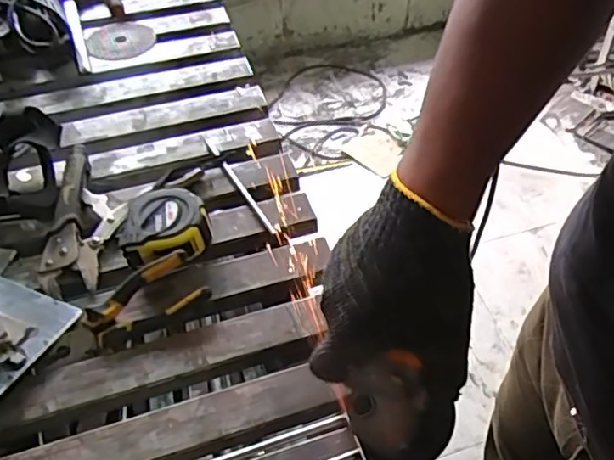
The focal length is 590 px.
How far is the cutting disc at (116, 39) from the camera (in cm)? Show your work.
Edge pixels: (85, 45), (156, 37)
Real span ≈ 10.8 cm
Span in pixels = √((156 - 85)² + (45 - 37)²) = 71 px
Depth = focal length × real span / span in pixels = 590 × 10.8 / 71 = 89.7 cm
